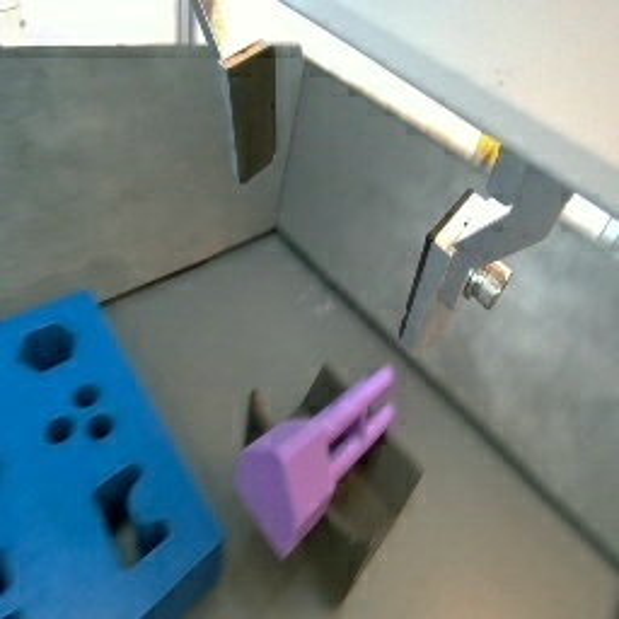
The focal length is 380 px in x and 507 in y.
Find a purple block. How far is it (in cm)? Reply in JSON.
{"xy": [286, 479], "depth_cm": 22.5}
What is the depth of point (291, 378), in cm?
41.2
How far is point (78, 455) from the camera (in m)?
0.262
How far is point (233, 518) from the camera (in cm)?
31.0
